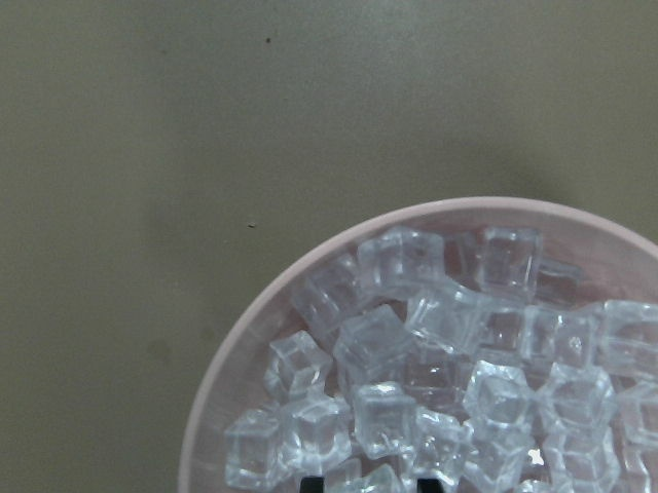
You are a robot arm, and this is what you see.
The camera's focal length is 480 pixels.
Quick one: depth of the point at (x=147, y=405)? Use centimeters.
25.6 centimeters

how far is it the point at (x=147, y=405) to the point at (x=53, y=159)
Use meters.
0.141 meters

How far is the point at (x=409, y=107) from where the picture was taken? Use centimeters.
24.8 centimeters

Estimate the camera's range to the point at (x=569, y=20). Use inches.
9.6 inches

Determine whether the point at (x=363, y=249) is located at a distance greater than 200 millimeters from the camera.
No

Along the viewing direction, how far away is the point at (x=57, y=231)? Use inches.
10.0 inches

